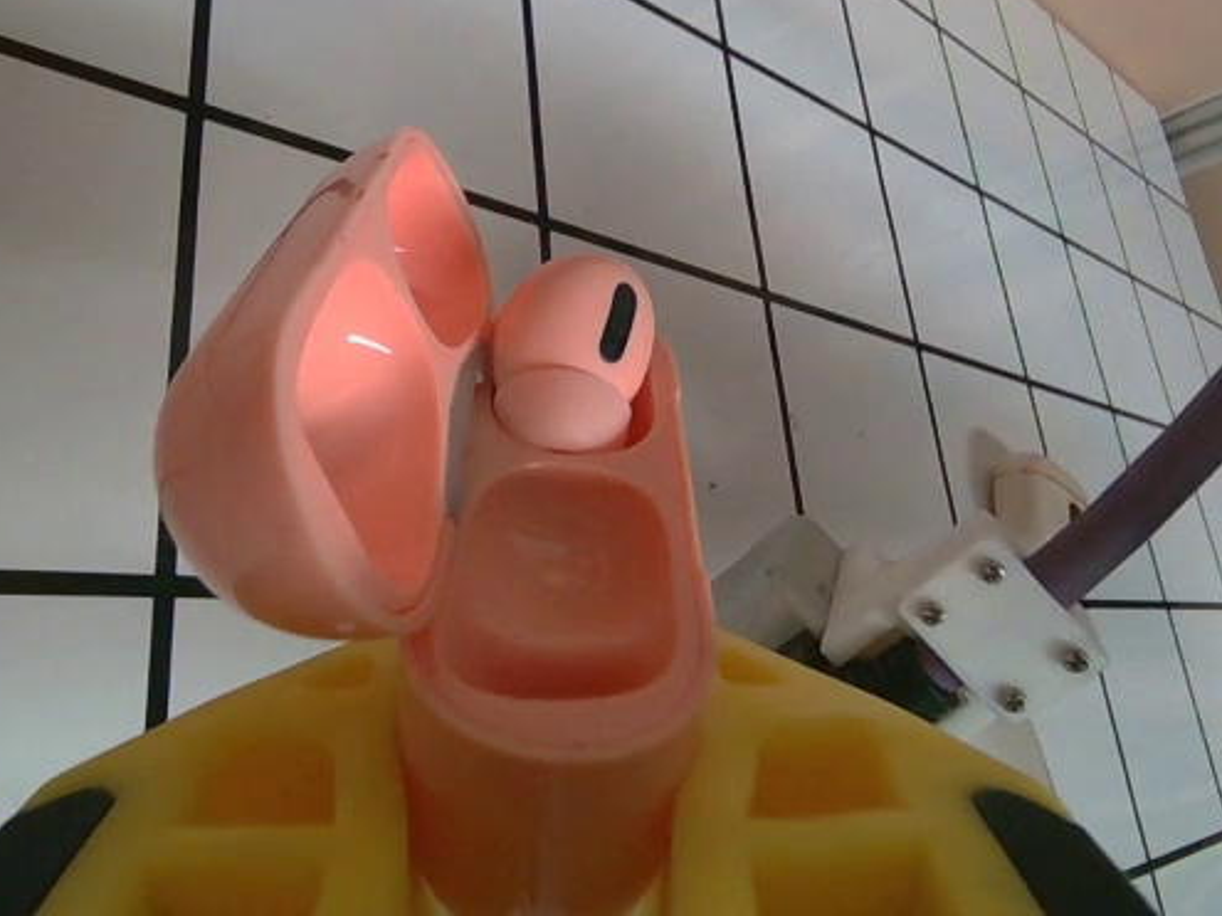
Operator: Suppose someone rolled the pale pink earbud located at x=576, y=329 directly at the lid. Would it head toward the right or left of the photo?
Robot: left
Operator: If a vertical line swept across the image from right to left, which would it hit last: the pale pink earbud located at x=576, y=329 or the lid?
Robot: the lid
